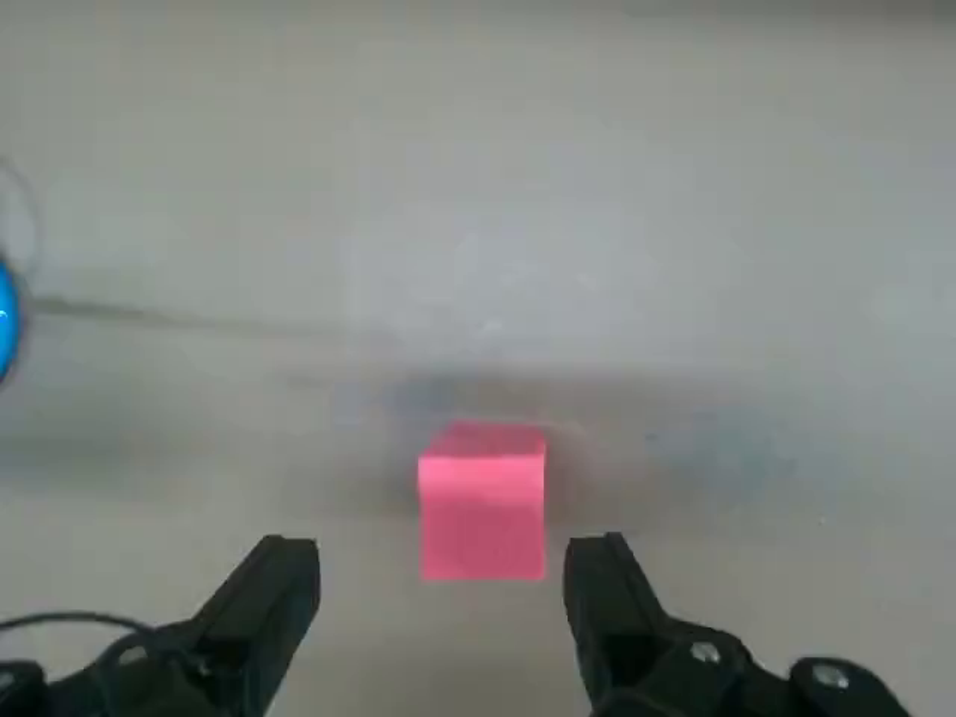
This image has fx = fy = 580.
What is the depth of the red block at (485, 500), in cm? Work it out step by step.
Actual size ~ 5.9 cm
Edges: (418, 500), (544, 500)
Apparent size = 544 - 418 = 126 px
Distance = focal length * actual size / apparent size = 580 * 5.9 / 126 = 27.2 cm
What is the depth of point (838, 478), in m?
0.384
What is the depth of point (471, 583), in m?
0.401
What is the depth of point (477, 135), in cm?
38.2
